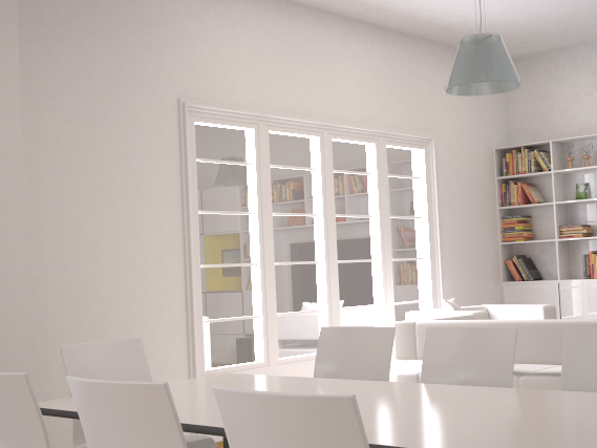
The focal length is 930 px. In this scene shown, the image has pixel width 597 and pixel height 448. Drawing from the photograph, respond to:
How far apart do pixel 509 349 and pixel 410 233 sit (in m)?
4.90

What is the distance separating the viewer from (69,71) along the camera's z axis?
610 centimetres

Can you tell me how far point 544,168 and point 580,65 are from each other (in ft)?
3.86

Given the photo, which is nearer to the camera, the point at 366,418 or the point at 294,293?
the point at 366,418

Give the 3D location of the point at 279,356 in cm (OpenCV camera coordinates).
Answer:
(-15, 106, 749)

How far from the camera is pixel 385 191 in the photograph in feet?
28.4

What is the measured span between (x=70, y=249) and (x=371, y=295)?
3.28 meters

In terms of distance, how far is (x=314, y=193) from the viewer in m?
7.95

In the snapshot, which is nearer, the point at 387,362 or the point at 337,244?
the point at 387,362

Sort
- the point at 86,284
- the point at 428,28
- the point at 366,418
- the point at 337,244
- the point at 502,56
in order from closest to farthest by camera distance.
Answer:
the point at 366,418
the point at 502,56
the point at 86,284
the point at 337,244
the point at 428,28

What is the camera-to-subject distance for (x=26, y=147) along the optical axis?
582cm

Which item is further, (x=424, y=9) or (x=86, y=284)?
(x=424, y=9)

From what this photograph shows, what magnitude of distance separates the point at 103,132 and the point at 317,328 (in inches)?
104

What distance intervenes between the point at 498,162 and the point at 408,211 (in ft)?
5.87

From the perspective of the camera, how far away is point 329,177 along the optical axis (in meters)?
8.05

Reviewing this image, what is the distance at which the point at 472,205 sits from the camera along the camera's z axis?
9781 mm

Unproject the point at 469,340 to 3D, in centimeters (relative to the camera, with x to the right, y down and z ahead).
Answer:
(79, 54, 429)

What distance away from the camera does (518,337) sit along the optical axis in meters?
5.75

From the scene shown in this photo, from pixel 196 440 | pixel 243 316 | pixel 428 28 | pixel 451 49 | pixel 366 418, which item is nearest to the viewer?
pixel 366 418

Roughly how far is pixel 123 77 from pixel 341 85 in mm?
2434

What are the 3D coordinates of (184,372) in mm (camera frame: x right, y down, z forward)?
(-819, 1067, 6658)

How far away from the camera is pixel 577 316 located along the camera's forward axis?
953 cm

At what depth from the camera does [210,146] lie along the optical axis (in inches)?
279
